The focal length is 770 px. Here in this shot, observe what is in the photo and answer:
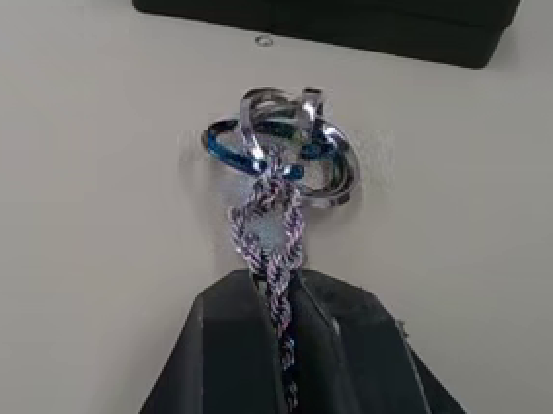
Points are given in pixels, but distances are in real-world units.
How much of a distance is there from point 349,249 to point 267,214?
13mm

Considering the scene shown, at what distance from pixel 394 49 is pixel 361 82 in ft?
0.036

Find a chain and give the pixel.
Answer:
[275,267]

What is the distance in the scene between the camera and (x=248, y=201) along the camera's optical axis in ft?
0.369

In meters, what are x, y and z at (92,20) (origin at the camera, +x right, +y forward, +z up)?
(-0.035, 0.143, 0.035)

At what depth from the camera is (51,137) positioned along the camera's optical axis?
0.398 feet

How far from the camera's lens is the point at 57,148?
0.120 m

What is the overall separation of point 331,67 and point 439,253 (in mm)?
44

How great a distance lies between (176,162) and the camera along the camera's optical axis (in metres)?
0.120

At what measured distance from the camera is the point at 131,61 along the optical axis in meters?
0.136

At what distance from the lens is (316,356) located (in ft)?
0.257

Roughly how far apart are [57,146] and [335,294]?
0.186ft

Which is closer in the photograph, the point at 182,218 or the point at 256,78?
the point at 182,218

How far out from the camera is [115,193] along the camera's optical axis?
0.377 feet

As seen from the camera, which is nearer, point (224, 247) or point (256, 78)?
point (224, 247)

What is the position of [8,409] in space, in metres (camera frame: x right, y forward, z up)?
(-0.033, 0.091, -0.025)

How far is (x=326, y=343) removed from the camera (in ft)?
0.251
